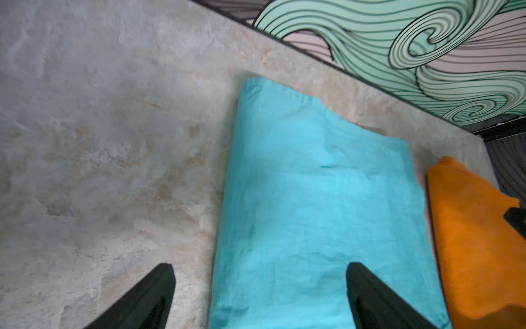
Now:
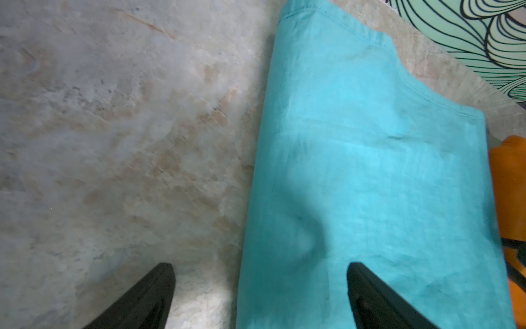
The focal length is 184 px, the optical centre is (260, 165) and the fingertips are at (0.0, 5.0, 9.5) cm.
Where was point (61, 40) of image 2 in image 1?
[98, 121]
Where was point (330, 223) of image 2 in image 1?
[275, 229]
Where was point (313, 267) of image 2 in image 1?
[263, 262]
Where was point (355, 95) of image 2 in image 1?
[291, 140]
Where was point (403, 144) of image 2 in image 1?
[333, 170]
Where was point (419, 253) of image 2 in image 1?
[353, 251]
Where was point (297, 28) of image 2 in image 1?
[250, 100]
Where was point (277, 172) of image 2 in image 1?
[237, 196]
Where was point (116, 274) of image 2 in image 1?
[127, 270]
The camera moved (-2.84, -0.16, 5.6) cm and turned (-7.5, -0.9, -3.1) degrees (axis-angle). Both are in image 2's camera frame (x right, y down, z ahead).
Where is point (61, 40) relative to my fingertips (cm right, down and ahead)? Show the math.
Same point in image 1: (98, 121)
Lens distortion: small
Without the rotation = (98, 121) rotated by (7.5, 0.9, 3.1) degrees = (99, 86)
Parallax in y = 86 - 40 = 46 px
Pixels from centre = 86 - 165 = -79 px
Depth = (focal length · move down - pixels from centre · move ahead) / parallax = (184 · (-0.16) - (-79) · 5.6) / 46 = (-29.44 - (-442.4)) / 46 = 412.96 / 46 = 9.0 cm
Right of the camera ≈ -9.7 cm
Down from the camera ≈ -5.7 cm
From the fingertips = (right, down, depth) - fingertips = (-9.7, -5.7, 9.0) - (0.0, 5.0, 9.5) = (-9.7, -10.7, -0.5) cm
Between the fingers? no
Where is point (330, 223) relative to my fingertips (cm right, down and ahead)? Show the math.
Same point in image 1: (275, 229)
Lens distortion: small
Without the rotation = (275, 229) rotated by (7.5, 0.9, 3.1) degrees = (275, 204)
Parallax in x = 275 - 330 = -55 px
Pixels from centre = 275 - 260 = 15 px
Depth = (focal length · move right - pixels from centre · move ahead) / parallax = (184 · (-2.84) - 15 · 5.6) / (-55) = (-522.56 - 84) / (-55) = -606.56 / (-55) = 11.0 cm
Right of the camera ≈ 4.2 cm
Down from the camera ≈ 3.2 cm
From the fingertips = (right, down, depth) - fingertips = (4.2, 3.2, 11.0) - (0.0, 5.0, 9.5) = (4.2, -1.8, 1.5) cm
Between the fingers? no
